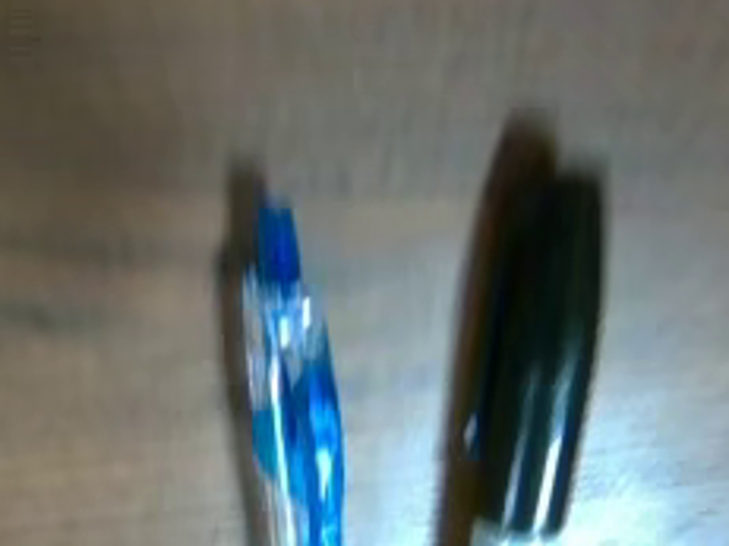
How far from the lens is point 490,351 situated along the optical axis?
6.01 inches

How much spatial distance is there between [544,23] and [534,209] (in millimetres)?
24

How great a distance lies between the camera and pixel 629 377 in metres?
0.162

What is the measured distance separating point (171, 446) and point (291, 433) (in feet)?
0.058

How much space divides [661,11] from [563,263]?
0.119 feet

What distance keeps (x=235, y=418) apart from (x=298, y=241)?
0.027 meters

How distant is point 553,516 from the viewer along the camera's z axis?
0.150 metres

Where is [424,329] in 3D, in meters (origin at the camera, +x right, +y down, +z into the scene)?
(0.008, 0.008, 0.152)

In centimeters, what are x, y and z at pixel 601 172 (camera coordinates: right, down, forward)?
(3.1, -1.3, 15.3)

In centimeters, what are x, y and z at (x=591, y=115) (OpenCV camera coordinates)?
(3.0, -2.1, 15.2)

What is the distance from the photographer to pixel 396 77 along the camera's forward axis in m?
0.144

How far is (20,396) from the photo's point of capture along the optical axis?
0.140m

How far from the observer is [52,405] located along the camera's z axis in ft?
0.463

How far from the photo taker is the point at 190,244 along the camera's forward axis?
0.141 m

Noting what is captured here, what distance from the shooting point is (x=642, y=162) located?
0.508ft

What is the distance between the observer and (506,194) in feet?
0.495
